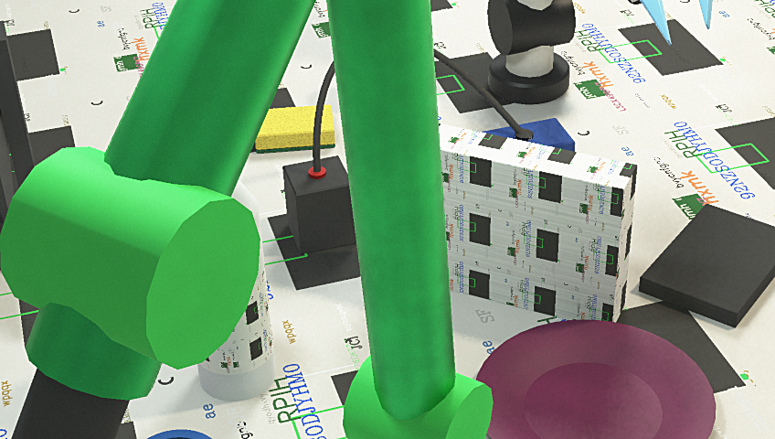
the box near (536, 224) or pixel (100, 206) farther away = box near (536, 224)
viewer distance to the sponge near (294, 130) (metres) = 1.91
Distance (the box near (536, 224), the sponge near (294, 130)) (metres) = 0.50
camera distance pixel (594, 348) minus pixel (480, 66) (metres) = -0.57
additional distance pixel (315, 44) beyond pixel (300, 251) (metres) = 0.47
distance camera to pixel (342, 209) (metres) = 1.70
